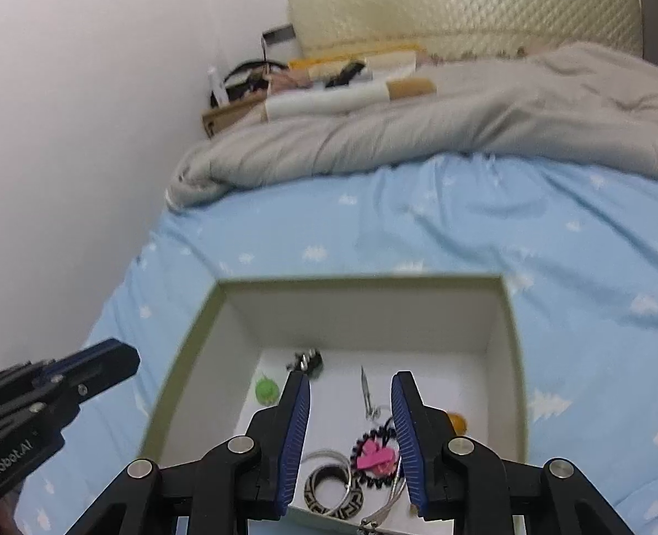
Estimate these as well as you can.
Question: What's the z-distance of pixel (285,117) from the camera? Use centimetres. A rough figure will do. Digits only.
Answer: 74

Question: Tell me the distance from the viewpoint to pixel (181,458). Use centimetres. A rough figure will do. Digits only.
Answer: 22

Question: Pixel (605,382) nearer to the lens than pixel (176,54)?
Answer: Yes

Question: I need to know which of pixel (565,476) and pixel (234,400) is farther from the camera.
Answer: pixel (234,400)

Question: Quick check: how far is pixel (176,54) from pixel (565,476)? Use centimetres. A rough figure will do. Digits only.
Answer: 171

Question: How far off is pixel (138,286) from whoever took this picture? Use centimetres. A rough figure will do. Digits only.
Answer: 53

Question: Estimate, in the real 3D scene, the distance from pixel (138,286) to pixel (181,458). Use centimetres. A rough figure will do. Digits only.
Answer: 40

